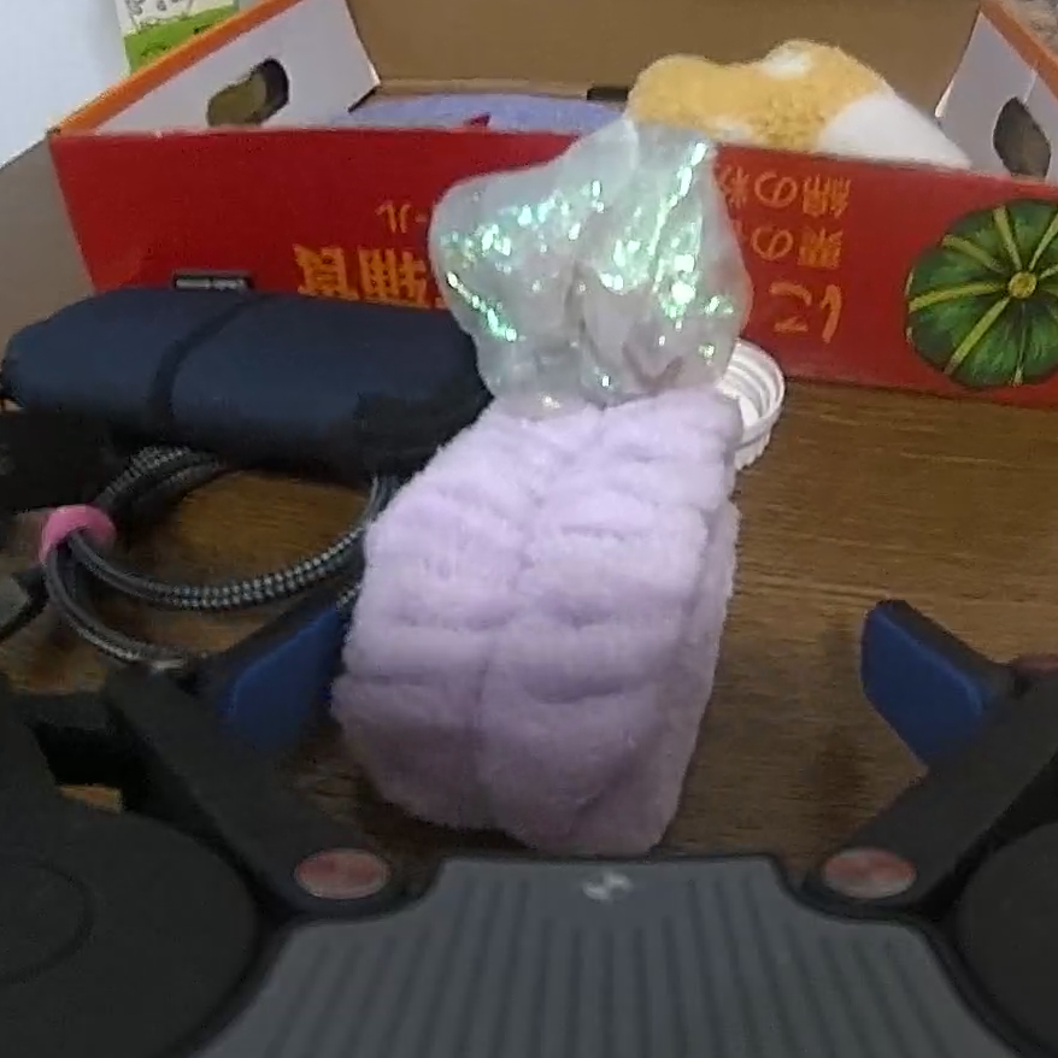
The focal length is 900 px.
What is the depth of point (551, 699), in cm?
12.9
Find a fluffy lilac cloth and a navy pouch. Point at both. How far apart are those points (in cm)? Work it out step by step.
Fluffy lilac cloth: pixel (548, 576), depth: about 14.3 cm
Navy pouch: pixel (354, 392), depth: about 18.6 cm
Gap in the image plane: about 5.4 cm
Depth gap = 18.6 - 14.3 = 4.3 cm
Total distance = sqrt(gap in the image plane^2 + depth gap^2) = sqrt(5.4^2 + 4.3^2) = 6.9 cm
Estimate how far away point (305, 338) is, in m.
0.201
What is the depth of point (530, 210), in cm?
16.9
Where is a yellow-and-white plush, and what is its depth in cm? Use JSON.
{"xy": [810, 93], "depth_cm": 29.3}
